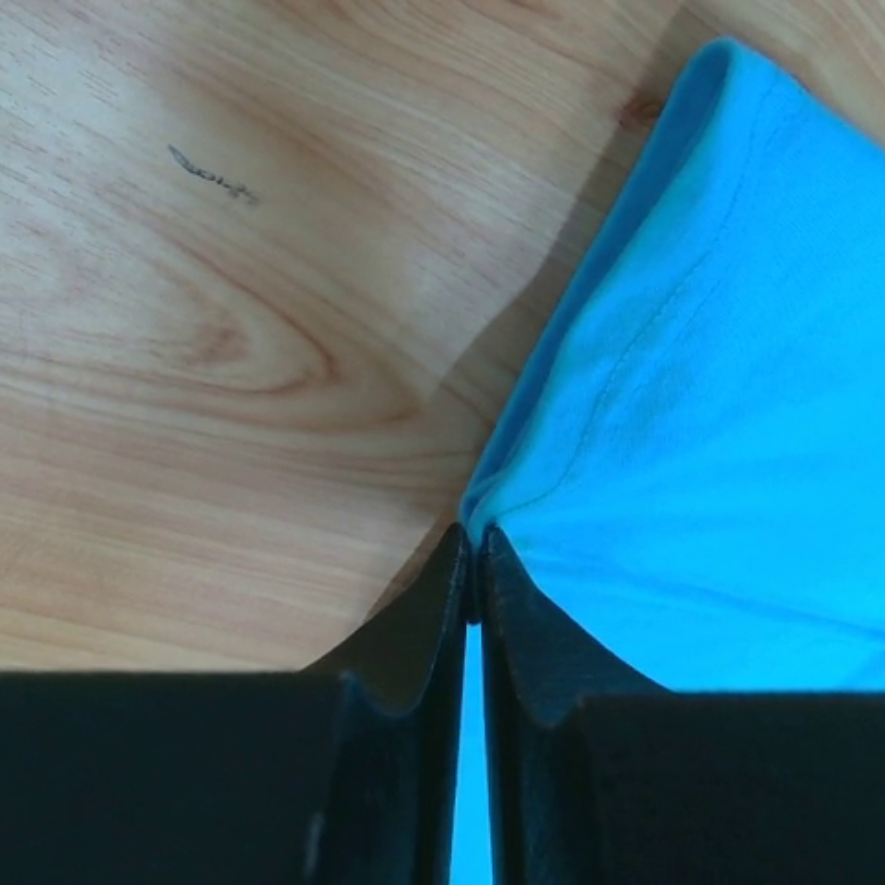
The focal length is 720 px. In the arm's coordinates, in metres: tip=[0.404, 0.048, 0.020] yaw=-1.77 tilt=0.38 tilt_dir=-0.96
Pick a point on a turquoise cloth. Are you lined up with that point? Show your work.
Turquoise cloth: at (767, 461)
Going straight down, the gripper lands at: (463, 520)
Error right in the picture ≈ 0.070 m
Error up in the picture ≈ 0.007 m
Picture right, in the arm's axes = (cos(yaw), sin(yaw)) = (cos(-1.77), sin(-1.77)) = (-0.198, -0.980)
Picture up, in the arm's axes = (-sin(yaw), cos(yaw)) = (0.980, -0.198)
Move = error right × picture right + error up × picture up = 0.070 × (-0.198, -0.980) + 0.007 × (0.980, -0.198) = (-0.007, -0.070) m
Goal = tip + move = (0.404, 0.048) + (-0.007, -0.070) = (0.397, -0.022) m
Length of the move = √((-0.007)² + (-0.070)²) = 0.070 m
Lined up (within 0.02 m)? 0.070 ≥ 0.02, so no
